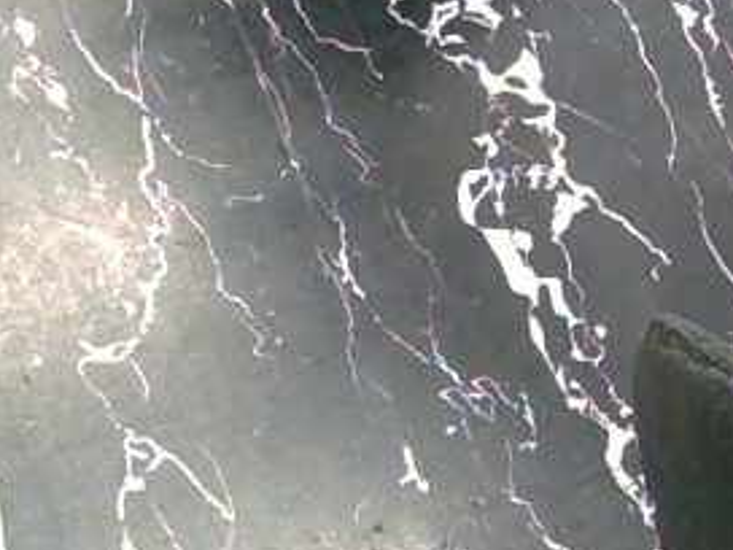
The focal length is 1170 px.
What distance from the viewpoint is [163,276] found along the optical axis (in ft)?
1.17

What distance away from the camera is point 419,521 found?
1.243 ft

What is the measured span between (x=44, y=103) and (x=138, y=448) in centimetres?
10.8

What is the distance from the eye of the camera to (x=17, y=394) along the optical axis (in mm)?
330

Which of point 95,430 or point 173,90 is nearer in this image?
point 95,430

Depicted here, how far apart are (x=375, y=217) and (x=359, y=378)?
0.180 ft

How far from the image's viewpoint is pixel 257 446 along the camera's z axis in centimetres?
35.9

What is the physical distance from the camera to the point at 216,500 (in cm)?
35.0

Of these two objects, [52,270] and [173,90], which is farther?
[173,90]

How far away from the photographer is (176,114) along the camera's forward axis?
0.37 meters

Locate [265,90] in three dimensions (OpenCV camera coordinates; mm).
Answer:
(-34, -62, 384)

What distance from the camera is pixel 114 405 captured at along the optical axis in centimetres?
34.2

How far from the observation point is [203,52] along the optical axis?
376mm

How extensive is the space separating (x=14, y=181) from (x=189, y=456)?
97 millimetres

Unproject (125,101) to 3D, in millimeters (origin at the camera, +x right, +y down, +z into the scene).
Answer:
(-76, -55, 361)

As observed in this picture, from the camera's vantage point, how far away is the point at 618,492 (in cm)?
41.4

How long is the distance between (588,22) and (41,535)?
27.5 centimetres

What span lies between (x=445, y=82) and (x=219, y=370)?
0.14 metres

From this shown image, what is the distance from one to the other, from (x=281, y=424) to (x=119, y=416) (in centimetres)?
5.1

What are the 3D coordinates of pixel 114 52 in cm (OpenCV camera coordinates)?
(-8.0, -7.1, 36.2)
